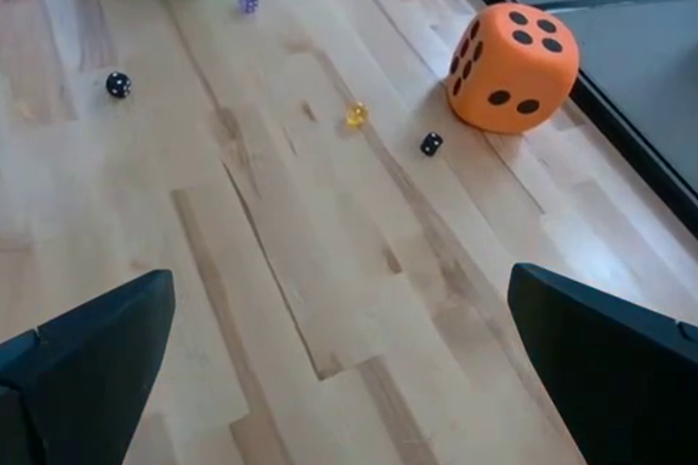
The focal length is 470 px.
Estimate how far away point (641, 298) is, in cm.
35.4
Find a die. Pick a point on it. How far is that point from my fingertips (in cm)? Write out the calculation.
Where the fingertips would meet: at (353, 293), depth ≈ 10.9 cm
Die: at (516, 62), depth ≈ 35.5 cm
Ahead = object depth − fingertip depth = 35.5 − 10.9 = 24.6 cm
Right of the fingertips ≈ 14.8 cm
Down from the fingertips ≈ -13.5 cm
Straight-line distance = √(ahead² + right² + down²) = √(24.6² + 14.8² + (-13.5)²) = 31.7 cm
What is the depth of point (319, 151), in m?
0.367
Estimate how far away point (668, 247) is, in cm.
38.7
